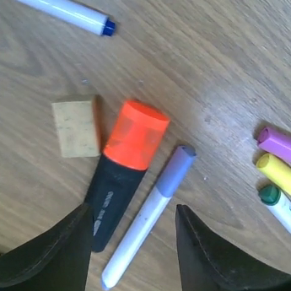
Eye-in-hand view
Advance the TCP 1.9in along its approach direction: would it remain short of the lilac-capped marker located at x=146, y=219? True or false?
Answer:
false
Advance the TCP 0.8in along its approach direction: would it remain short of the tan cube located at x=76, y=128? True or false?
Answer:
true
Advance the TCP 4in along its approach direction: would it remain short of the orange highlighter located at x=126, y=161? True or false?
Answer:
false
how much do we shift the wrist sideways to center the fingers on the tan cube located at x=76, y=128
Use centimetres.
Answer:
left: 3.3cm
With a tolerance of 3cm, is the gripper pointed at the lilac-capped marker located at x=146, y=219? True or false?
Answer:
false
